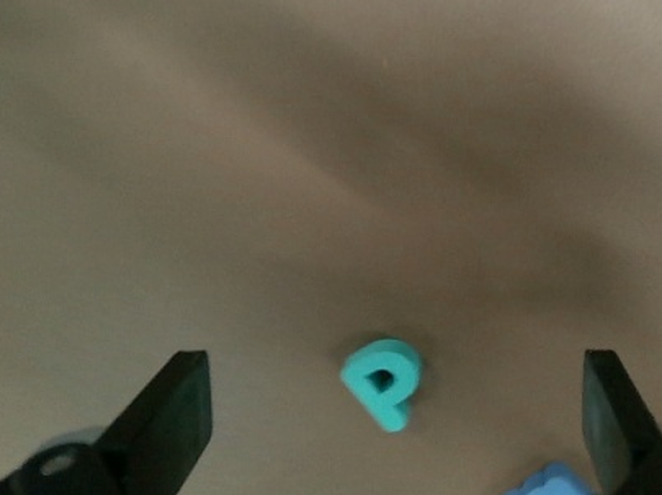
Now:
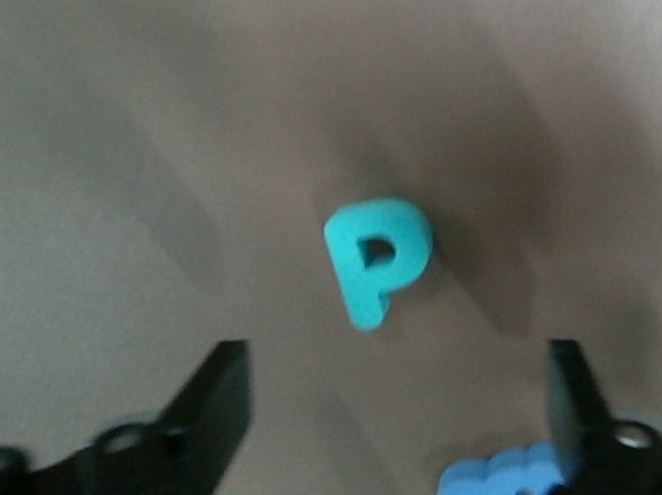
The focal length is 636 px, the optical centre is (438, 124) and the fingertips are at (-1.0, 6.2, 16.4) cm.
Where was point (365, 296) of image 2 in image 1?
[385, 410]
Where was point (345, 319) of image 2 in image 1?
[377, 428]
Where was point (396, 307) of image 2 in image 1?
[414, 408]
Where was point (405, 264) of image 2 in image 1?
[406, 381]
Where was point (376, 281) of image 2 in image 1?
[390, 398]
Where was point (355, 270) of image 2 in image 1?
[372, 395]
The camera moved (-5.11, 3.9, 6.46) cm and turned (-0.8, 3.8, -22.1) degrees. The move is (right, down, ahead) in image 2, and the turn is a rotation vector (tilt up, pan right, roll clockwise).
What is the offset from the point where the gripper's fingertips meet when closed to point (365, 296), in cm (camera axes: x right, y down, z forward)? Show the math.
Match in image 1: (385, 410)
Lens distortion: small
Without the rotation = (385, 410) rotated by (0.8, -3.8, 22.1) degrees = (240, 354)
Parallax in x = 240 - 365 = -125 px
Pixels from centre = 240 - 438 = -198 px
Depth = (focal length * move right - pixels from centre * move ahead) / parallax = (636 * (-5.11) - (-198) * 6.46) / (-125) = (-3249.96 - (-1279.08)) / (-125) = -1970.88 / (-125) = 15.8 cm
Right of the camera = (x - centre x) * depth / focal length = (365 - 438) * 15.8 / 636 = -1.8 cm
Down from the camera = (y - centre y) * depth / focal length = (296 - 124) * 15.8 / 636 = 4.3 cm
Offset = (right, down, depth) - fingertips = (-1.8, 4.3, 15.8) - (-1.0, 6.2, 16.4) = (-0.8, -1.9, -0.6) cm
Between the fingers? no
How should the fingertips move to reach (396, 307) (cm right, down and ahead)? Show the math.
Match in image 1: (414, 408)
Lens distortion: small
Without the rotation = (414, 408) rotated by (0.8, -3.8, 22.1) degrees = (269, 362)
Parallax in x = 269 - 396 = -127 px
Pixels from centre = 269 - 438 = -169 px
Depth = (focal length * move right - pixels from centre * move ahead) / parallax = (636 * (-5.11) - (-169) * 6.46) / (-127) = (-3249.96 - (-1091.74)) / (-127) = -2158.22 / (-127) = 17.0 cm
Right of the camera = (x - centre x) * depth / focal length = (396 - 438) * 17.0 / 636 = -1.1 cm
Down from the camera = (y - centre y) * depth / focal length = (307 - 124) * 17.0 / 636 = 4.9 cm
Offset = (right, down, depth) - fingertips = (-1.1, 4.9, 17.0) - (-1.0, 6.2, 16.4) = (-0.1, -1.3, 0.6) cm
Between the fingers? maybe
